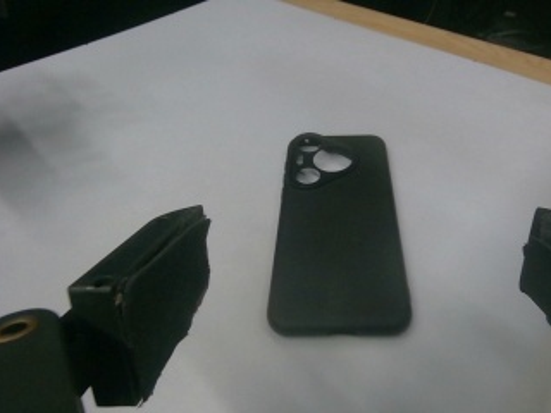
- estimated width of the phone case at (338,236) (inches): 2.9
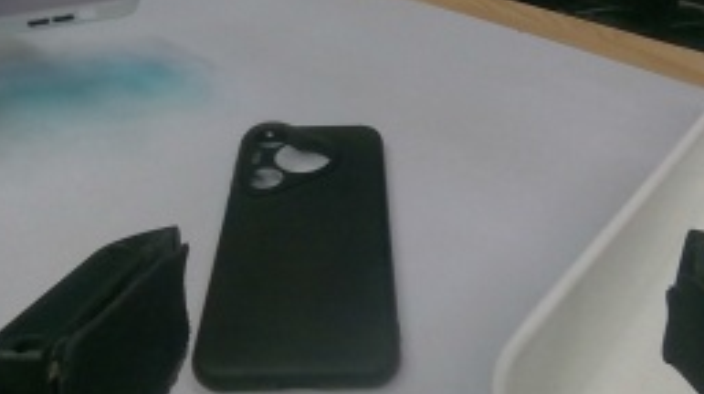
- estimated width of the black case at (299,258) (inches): 3.0
